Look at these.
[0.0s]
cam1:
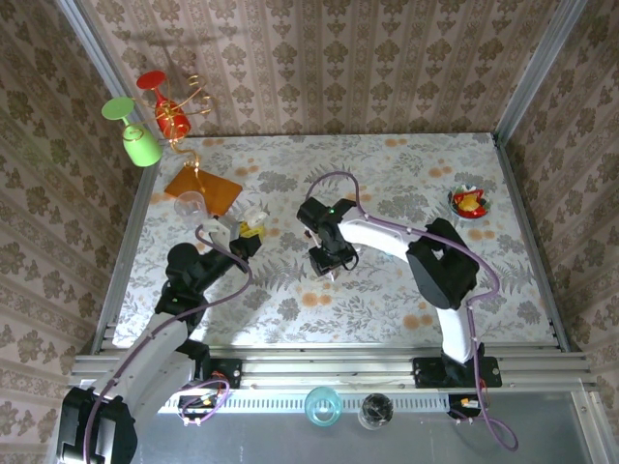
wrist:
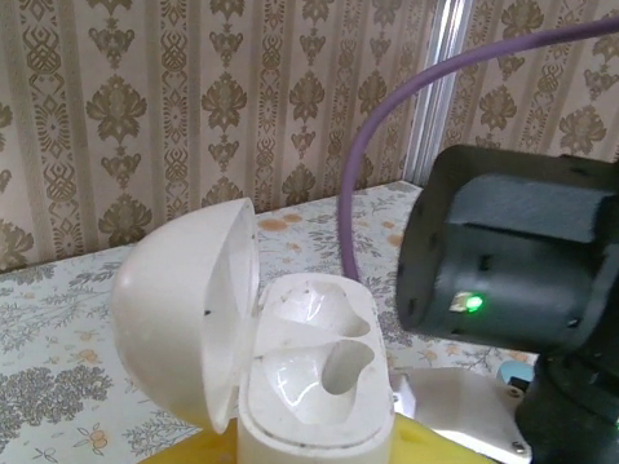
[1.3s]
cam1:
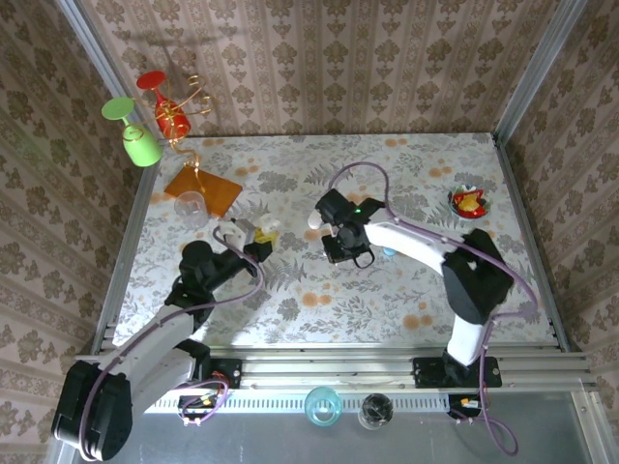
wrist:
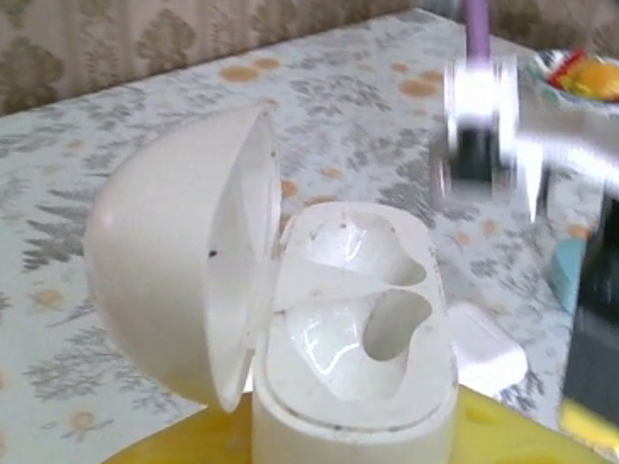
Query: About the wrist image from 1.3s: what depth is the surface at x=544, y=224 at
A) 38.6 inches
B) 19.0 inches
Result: B)
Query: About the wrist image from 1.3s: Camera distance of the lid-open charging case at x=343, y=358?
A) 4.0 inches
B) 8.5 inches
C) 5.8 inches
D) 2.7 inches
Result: D)
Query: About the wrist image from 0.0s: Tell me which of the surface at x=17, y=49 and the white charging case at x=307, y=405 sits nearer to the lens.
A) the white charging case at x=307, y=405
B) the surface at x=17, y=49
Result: A)
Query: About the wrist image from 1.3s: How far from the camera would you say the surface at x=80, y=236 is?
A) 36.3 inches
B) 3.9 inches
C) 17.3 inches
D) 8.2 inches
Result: C)
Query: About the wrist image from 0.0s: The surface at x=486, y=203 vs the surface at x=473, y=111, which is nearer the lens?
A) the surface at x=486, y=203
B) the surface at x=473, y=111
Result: A)
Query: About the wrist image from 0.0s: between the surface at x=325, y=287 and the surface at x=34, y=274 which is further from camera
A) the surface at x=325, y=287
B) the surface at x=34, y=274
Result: B)
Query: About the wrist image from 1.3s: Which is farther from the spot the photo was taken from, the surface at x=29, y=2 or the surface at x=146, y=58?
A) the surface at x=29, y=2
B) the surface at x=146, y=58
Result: B)
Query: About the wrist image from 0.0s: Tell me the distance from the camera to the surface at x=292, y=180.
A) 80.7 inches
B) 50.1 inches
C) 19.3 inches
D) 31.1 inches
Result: D)
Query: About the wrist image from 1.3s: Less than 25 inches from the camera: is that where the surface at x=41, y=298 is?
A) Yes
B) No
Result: A)
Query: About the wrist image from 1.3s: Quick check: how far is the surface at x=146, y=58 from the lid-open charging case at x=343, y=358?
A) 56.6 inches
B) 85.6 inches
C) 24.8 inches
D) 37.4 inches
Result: C)
